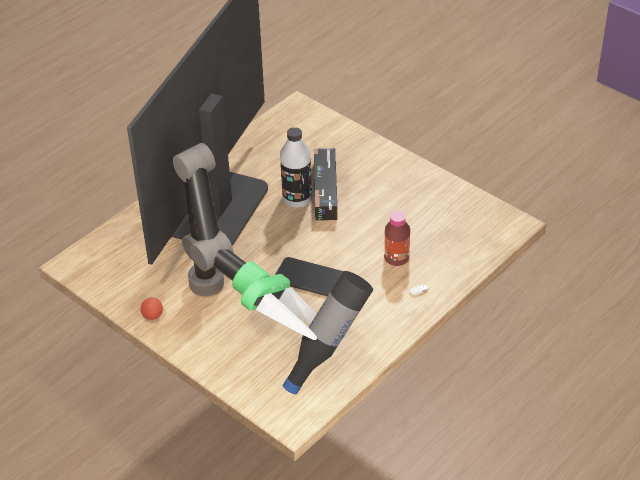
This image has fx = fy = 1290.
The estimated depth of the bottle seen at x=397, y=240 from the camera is 2.50 metres.
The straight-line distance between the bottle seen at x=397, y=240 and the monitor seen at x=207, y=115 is 0.44 metres.
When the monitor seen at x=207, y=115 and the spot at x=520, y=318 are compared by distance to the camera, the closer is the monitor seen at x=207, y=115.
